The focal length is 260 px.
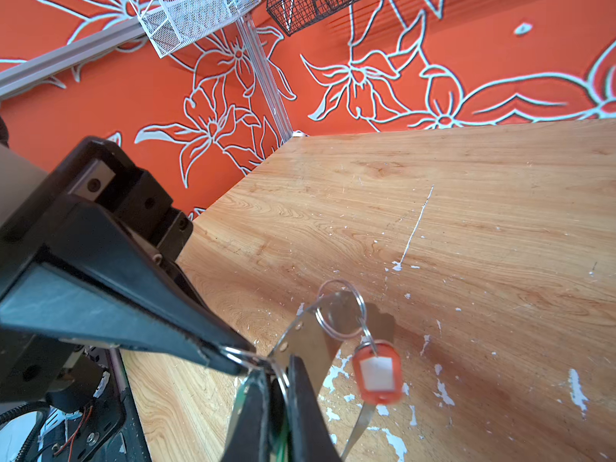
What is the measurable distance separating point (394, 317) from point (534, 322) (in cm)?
12.1

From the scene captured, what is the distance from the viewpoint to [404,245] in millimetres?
384

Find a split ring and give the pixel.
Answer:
(257, 357)

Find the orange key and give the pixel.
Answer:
(377, 372)

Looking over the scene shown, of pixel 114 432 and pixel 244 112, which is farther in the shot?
pixel 244 112

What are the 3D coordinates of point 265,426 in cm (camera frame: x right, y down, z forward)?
(-1.1, 4.7, 6.7)

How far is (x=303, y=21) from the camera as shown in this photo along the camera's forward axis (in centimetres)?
64.4

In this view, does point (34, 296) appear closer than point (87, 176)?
Yes

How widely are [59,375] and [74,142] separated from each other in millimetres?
642

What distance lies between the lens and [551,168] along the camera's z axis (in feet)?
1.304

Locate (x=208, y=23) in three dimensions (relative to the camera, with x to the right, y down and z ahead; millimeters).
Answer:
(-259, -501, 636)

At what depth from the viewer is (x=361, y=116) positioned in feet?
2.374

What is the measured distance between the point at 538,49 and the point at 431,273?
0.405 meters

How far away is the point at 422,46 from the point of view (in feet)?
1.774

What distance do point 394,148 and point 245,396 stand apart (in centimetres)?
60.1

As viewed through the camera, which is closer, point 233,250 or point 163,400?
point 163,400

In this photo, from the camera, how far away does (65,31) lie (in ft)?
1.608

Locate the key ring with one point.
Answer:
(364, 311)

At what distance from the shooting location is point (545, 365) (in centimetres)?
24.0

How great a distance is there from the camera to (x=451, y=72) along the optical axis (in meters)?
0.539
